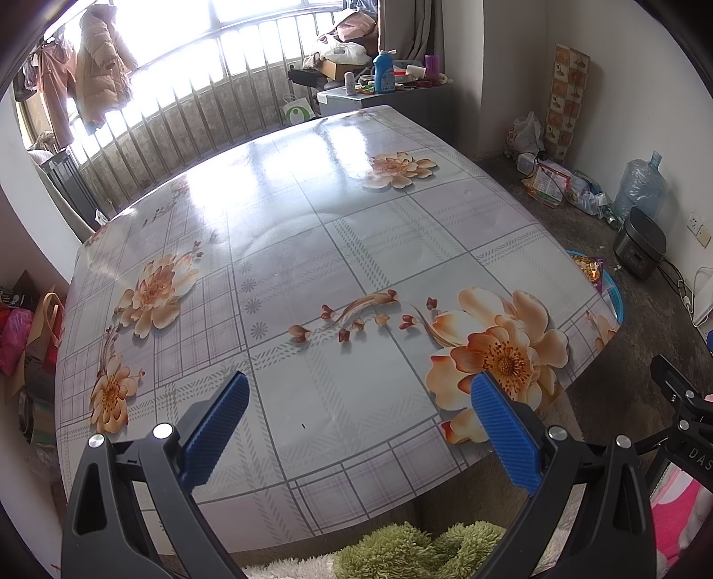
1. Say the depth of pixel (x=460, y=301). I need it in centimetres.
Pixel (x=460, y=301) sits about 19.3 centimetres away.
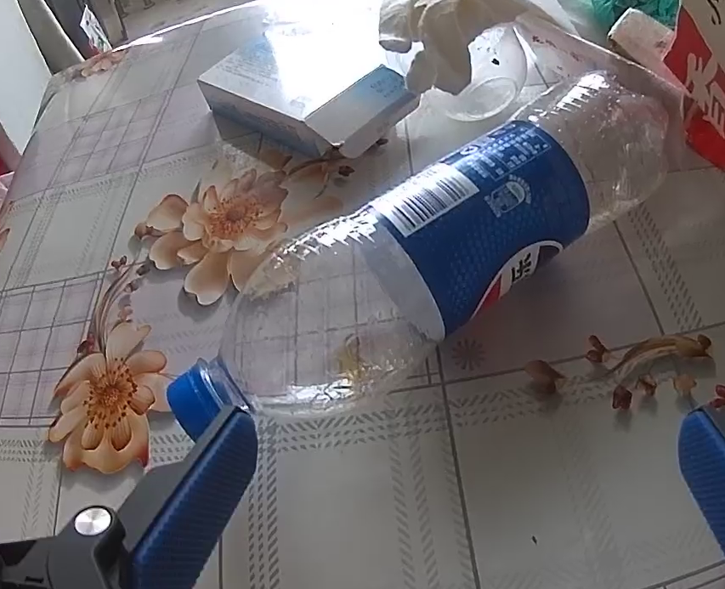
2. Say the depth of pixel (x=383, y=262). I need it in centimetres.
Pixel (x=383, y=262) sits about 18.1 centimetres away.
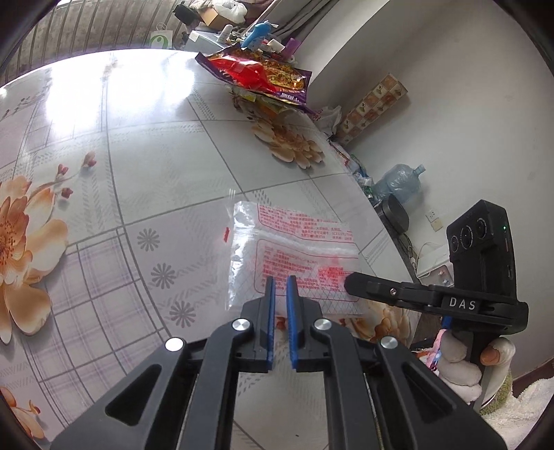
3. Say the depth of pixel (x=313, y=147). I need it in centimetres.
Pixel (x=313, y=147) sits about 28.4 centimetres away.
